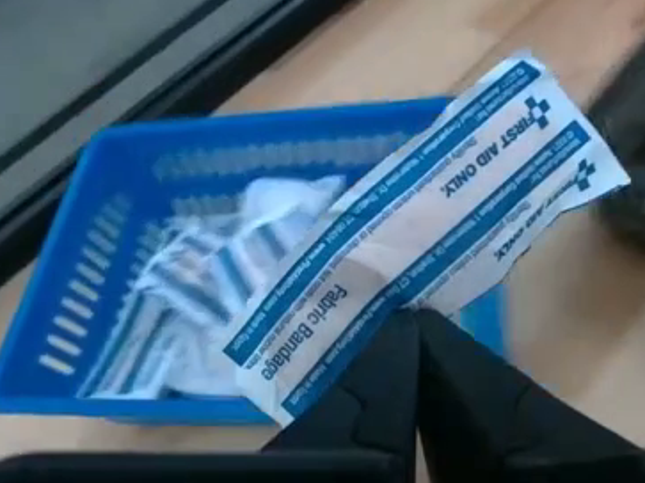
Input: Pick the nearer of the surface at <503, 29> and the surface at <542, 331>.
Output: the surface at <542, 331>
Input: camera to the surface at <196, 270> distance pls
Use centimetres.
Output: 21.5cm
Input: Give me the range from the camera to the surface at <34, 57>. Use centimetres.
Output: 206.5cm
